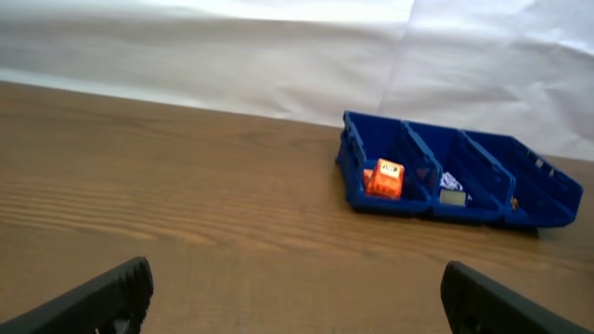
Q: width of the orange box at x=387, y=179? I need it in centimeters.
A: 4.1 centimeters
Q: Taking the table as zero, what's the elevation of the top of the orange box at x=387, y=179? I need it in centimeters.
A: 5.1 centimeters
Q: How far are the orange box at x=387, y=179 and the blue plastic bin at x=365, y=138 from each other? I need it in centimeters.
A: 12.6 centimeters
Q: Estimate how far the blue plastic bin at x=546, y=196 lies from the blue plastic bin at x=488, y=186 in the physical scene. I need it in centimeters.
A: 9.5 centimeters
